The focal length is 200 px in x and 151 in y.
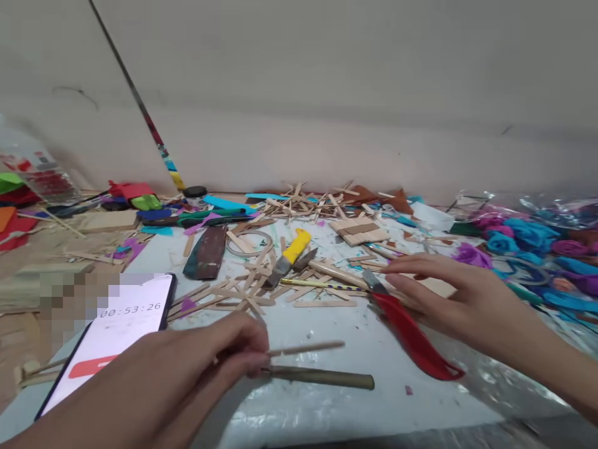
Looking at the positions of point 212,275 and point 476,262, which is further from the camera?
point 476,262

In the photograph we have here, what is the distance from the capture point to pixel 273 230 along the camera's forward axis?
1.374 feet

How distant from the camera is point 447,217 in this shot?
516 mm

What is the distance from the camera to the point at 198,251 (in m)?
0.333

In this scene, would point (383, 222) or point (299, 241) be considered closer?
point (299, 241)

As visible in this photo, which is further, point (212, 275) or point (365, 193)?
point (365, 193)

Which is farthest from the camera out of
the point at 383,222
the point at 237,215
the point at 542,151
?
the point at 542,151

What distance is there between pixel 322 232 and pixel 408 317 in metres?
0.235

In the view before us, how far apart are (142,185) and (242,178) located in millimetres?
257

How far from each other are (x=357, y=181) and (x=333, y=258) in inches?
16.03

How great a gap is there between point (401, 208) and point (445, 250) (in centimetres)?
16.8

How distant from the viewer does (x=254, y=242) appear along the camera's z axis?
37.5 cm

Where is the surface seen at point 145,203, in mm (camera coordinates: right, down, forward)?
(-331, -59, 406)

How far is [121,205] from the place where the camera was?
446mm

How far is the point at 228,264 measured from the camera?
1.067 ft

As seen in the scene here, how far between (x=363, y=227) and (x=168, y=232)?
403mm

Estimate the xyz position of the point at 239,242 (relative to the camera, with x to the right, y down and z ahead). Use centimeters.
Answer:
(-11.3, 4.6, 36.6)

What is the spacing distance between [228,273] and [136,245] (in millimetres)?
193

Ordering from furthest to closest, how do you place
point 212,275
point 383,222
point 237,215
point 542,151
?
point 542,151, point 383,222, point 237,215, point 212,275

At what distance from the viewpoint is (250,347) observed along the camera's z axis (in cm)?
14.9

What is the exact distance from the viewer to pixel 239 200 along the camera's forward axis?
21.80 inches

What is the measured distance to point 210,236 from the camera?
0.368 meters

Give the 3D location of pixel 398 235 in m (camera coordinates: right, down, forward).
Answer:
(0.220, 0.032, 0.447)
